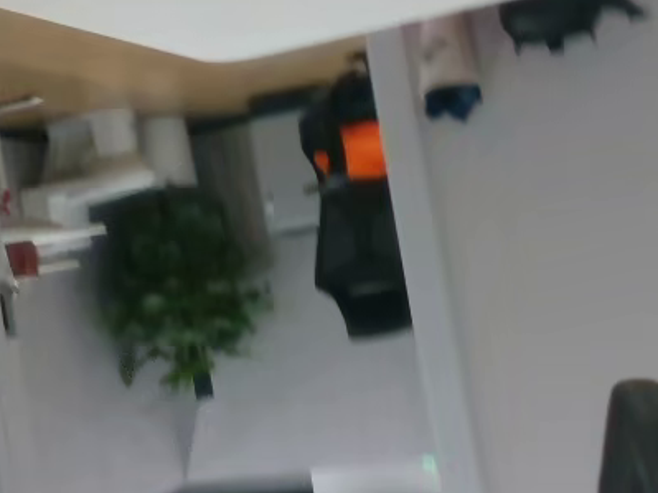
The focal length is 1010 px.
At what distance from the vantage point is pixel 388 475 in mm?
5041

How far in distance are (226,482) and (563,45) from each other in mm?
4472

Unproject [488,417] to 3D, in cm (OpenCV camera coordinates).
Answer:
(22.1, 23.8, 140.3)

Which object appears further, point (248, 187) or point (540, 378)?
point (248, 187)

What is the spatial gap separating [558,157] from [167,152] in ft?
13.36

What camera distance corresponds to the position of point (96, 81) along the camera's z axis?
4.17 metres

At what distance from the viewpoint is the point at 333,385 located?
5141 millimetres

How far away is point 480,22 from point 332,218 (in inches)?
78.88

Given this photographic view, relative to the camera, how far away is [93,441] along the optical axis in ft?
16.12

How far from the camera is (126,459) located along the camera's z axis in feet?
16.74

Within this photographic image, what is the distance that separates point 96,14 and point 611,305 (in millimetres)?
986

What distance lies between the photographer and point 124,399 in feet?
16.82

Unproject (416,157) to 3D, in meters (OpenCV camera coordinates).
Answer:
(0.125, -0.127, 1.436)

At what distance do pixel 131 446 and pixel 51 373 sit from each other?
657mm

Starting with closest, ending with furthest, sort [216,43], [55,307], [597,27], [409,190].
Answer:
[216,43] < [597,27] < [409,190] < [55,307]

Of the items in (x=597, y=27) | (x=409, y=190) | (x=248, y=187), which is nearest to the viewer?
(x=597, y=27)

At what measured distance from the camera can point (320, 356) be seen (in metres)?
5.17

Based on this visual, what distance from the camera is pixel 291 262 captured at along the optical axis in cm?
522.1

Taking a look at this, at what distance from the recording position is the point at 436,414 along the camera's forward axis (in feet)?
4.63

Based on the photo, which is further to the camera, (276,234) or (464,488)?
(276,234)

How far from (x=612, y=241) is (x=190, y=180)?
13.575 feet

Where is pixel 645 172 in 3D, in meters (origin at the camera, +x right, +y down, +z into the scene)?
(0.408, -0.096, 1.302)

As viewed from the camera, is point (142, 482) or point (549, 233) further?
point (142, 482)
